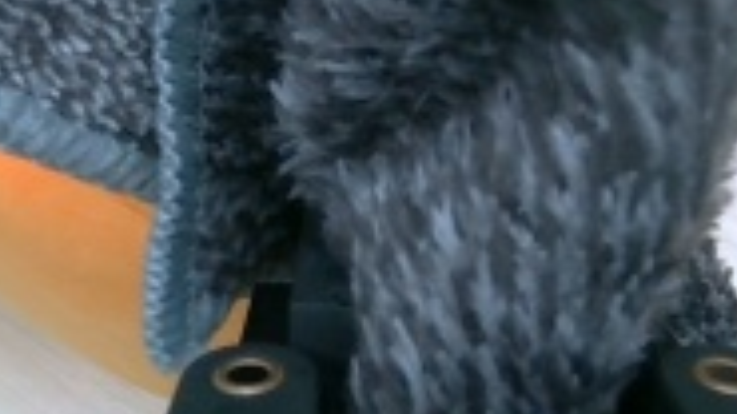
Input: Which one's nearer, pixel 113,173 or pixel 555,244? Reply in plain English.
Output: Should be pixel 555,244.
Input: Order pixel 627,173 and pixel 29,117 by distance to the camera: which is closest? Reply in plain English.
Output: The closer one is pixel 627,173.
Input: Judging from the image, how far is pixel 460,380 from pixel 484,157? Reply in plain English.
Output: The distance is about 18 mm.
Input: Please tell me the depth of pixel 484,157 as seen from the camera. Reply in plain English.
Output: About 71 mm from the camera.
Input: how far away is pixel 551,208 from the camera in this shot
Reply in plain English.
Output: About 68 mm from the camera.
